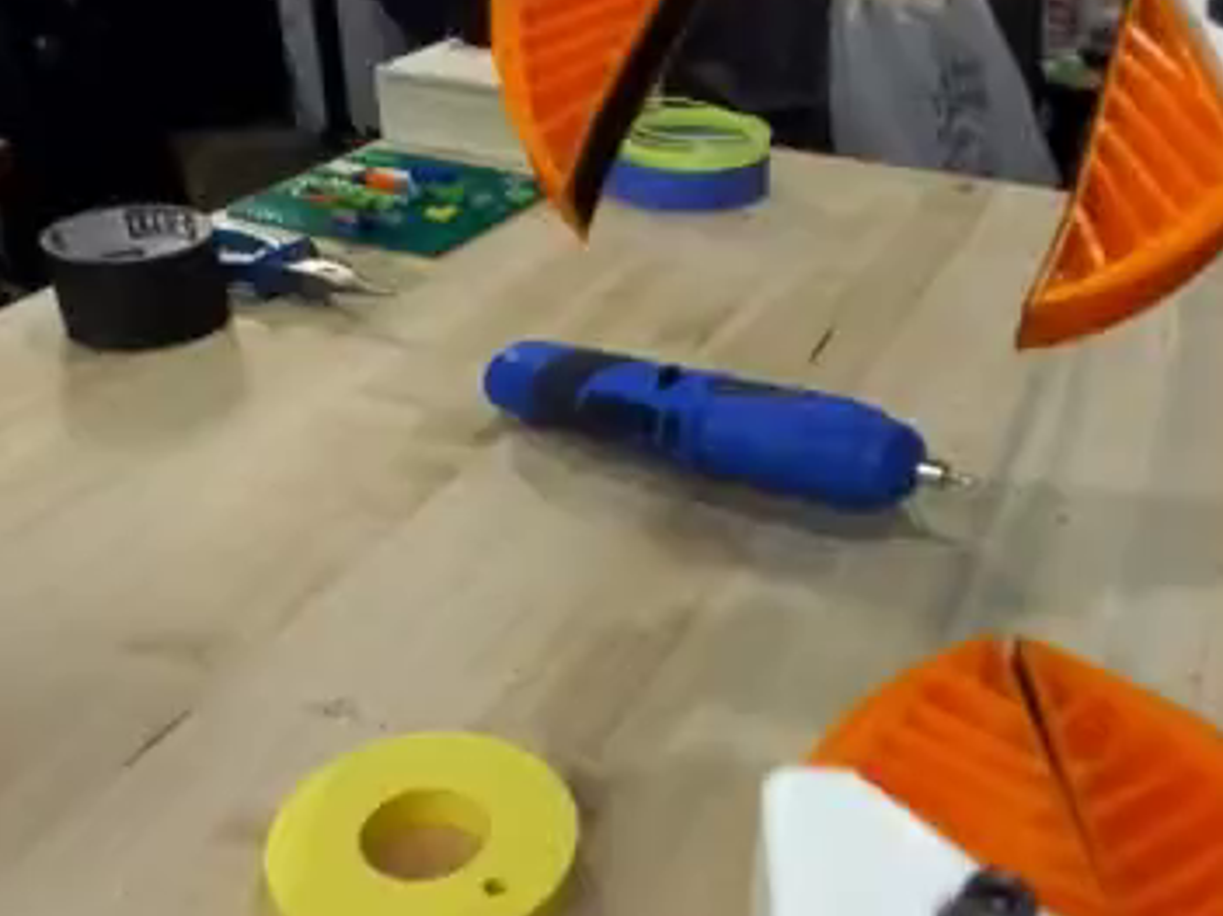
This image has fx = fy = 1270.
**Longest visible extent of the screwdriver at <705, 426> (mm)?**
Best guess, 219 mm.

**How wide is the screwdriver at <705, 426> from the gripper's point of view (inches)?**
My estimate is 2 in.

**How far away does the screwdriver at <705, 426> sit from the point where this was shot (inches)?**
21 in, roughly.

